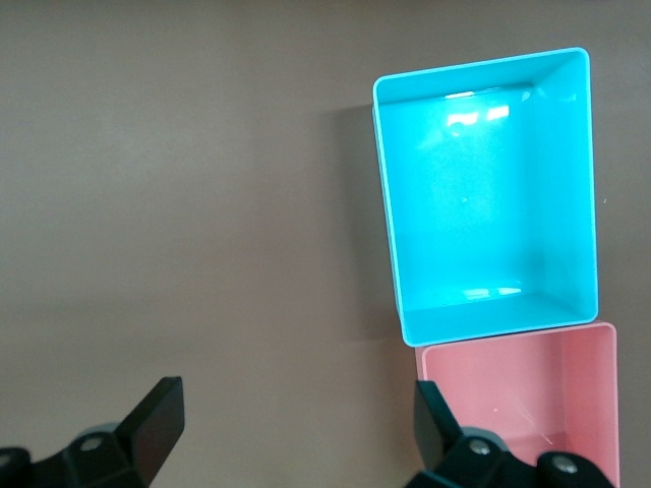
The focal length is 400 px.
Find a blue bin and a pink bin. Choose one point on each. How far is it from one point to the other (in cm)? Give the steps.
Blue bin: pixel (484, 142), depth ≈ 54.3 cm
Pink bin: pixel (541, 386), depth ≈ 59.6 cm
Gap in the image plane ≈ 37.5 cm
Depth gap = 59.6 − 54.3 = 5.3 cm
Total distance = √(gap in the image plane² + depth gap²) = √(37.5² + 5.3²) = 37.9 cm
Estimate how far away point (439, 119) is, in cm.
53.8
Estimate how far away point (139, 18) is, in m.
0.519
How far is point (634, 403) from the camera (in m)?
0.603
